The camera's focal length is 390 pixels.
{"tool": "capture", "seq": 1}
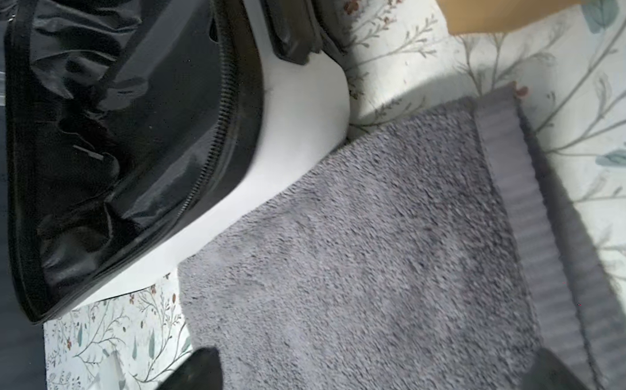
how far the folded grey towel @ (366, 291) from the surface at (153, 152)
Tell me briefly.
Around 11.8 inches, point to point.
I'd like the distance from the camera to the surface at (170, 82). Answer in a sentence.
That's 15.4 inches.
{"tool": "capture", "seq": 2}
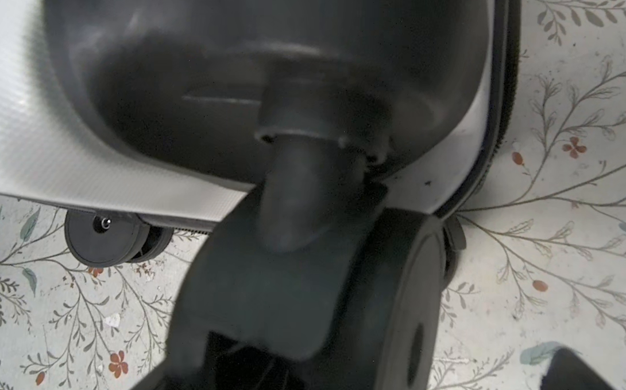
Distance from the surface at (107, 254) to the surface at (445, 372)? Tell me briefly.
9.0 inches
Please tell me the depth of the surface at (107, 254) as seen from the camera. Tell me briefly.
Roughly 11.3 inches from the viewpoint.
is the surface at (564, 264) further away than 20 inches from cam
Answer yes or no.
No.
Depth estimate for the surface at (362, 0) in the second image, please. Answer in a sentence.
Its depth is about 2.3 inches.
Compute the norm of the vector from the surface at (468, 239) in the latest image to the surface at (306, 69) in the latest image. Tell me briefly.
approx 7.9 inches
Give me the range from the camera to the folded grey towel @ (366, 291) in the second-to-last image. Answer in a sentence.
It's about 8.2 inches away.
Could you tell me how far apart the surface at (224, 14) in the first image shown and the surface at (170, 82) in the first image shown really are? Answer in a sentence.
I'd say 9.7 inches.
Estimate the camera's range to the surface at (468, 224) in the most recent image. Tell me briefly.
9.2 inches or so.
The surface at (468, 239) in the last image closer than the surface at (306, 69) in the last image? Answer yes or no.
No.
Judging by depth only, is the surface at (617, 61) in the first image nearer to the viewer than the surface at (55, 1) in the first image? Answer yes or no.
Yes.
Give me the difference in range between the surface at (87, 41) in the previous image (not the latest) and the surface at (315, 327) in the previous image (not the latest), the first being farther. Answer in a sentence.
The surface at (87, 41) in the previous image (not the latest) sits 9.1 inches further back.
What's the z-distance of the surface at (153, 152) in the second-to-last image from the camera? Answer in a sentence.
Its depth is about 16.7 inches.
